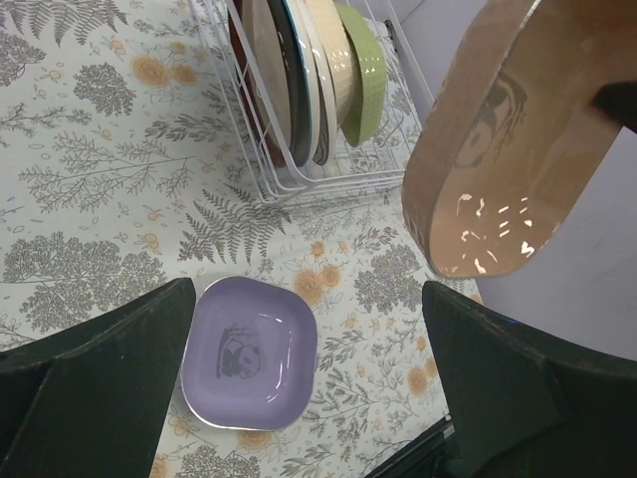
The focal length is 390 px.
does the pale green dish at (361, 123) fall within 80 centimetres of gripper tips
yes
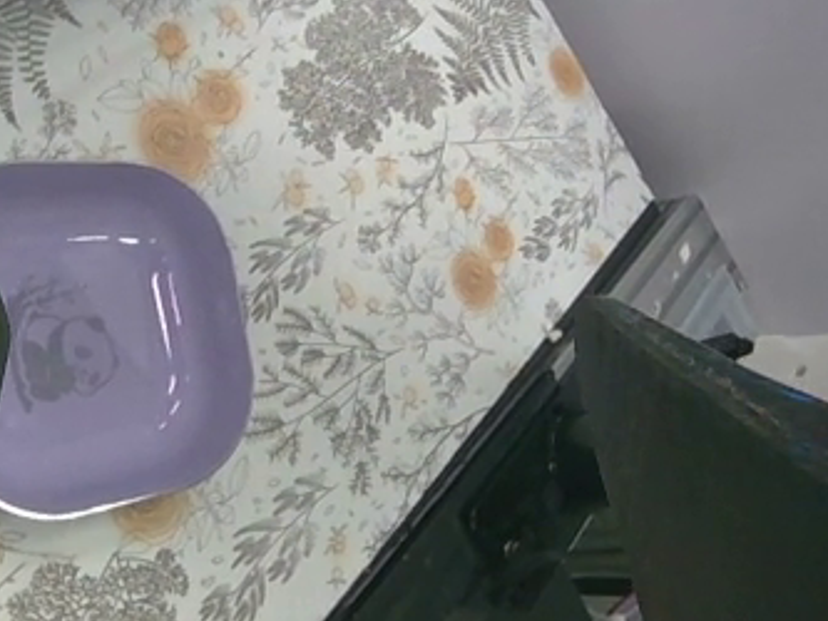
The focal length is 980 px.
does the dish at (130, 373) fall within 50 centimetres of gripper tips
yes
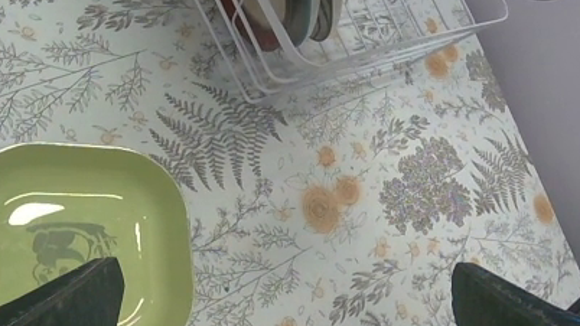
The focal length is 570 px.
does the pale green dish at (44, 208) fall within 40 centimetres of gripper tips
yes
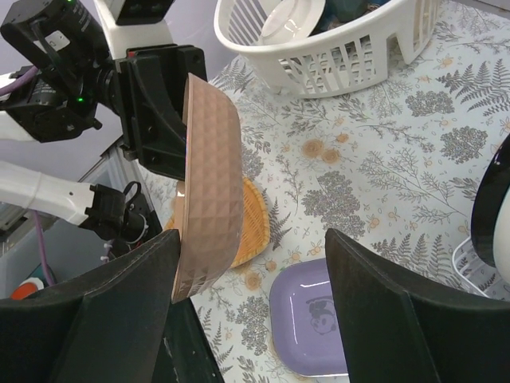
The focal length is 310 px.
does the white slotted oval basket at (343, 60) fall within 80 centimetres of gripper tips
yes
